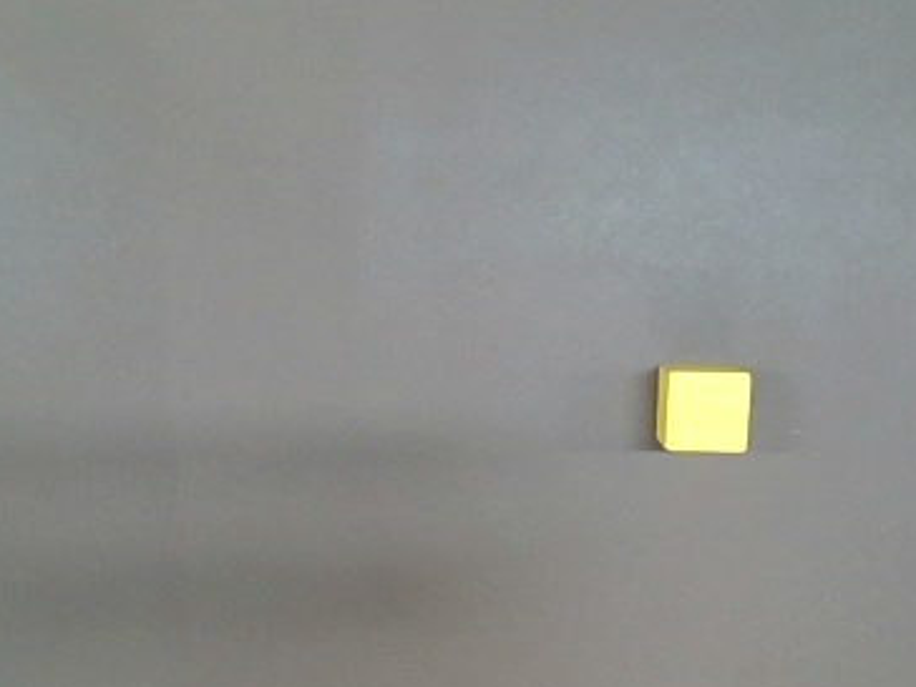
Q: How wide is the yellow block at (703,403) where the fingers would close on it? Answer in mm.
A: 55 mm
